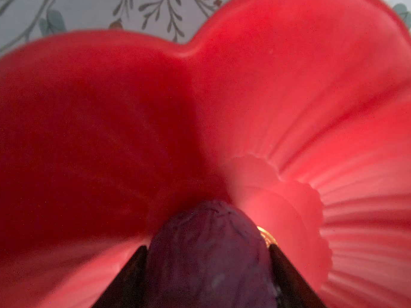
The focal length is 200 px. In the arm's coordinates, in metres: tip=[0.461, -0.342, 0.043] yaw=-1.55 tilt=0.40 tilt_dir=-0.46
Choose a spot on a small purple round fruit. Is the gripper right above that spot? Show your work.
Small purple round fruit: pixel (208, 265)
Going straight down, the gripper lands at: (197, 232)
Error right in the image ≈ -0.004 m
Error up in the image ≈ 0.016 m (measured in the arm's xy plane; from this camera angle, the point appears below the landing spot)
Image right, in the arm's axes = (cos(yaw), sin(yaw)) = (cos(-1.55), sin(-1.55)) = (0.021, -1.000)
Image up, in the arm's axes = (-sin(yaw), cos(yaw)) = (1.000, 0.021)
Move = error right × image right + error up × image up = -0.004 × (0.021, -1.000) + 0.016 × (1.000, 0.021) = (0.016, 0.004) m
New position = tip + move = (0.461, -0.342) + (0.016, 0.004) = (0.477, -0.338) m
Distance to move = √(0.016² + 0.004²) = 0.016 m
Lined up (within 0.02 m)? 0.016 < 0.02, so yes
